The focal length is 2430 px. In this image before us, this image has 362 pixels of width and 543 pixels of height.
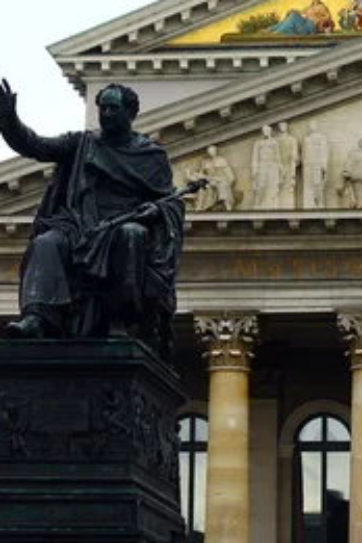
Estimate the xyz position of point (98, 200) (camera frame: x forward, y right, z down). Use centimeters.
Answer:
(1713, -58, -50)

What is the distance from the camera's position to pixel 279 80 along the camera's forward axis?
5470 cm

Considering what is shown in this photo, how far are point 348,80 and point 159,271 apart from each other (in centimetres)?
3865

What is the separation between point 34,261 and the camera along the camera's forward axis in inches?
651

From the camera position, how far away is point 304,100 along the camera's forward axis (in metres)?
55.2

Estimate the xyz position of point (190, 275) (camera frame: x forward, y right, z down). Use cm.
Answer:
(5504, 21, 9)

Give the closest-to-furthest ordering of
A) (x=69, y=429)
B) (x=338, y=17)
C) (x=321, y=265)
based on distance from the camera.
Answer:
1. (x=69, y=429)
2. (x=321, y=265)
3. (x=338, y=17)

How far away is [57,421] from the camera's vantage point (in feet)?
52.3

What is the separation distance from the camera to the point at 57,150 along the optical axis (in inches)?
681

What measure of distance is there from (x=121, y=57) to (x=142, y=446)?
170ft

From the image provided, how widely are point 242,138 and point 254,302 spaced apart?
12.4ft

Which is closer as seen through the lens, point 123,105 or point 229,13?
point 123,105

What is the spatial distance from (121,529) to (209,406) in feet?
134

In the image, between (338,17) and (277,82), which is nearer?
(277,82)

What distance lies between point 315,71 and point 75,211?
3807 centimetres

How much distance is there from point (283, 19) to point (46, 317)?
50.6 meters

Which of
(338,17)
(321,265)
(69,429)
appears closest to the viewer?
(69,429)

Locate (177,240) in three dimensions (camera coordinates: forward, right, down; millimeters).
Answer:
(17209, -22, -221)

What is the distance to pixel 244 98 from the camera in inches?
2151

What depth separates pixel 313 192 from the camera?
179ft

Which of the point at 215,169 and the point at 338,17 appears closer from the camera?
the point at 215,169

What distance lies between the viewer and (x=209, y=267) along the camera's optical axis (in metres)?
55.0

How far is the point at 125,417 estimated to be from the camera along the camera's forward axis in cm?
1592
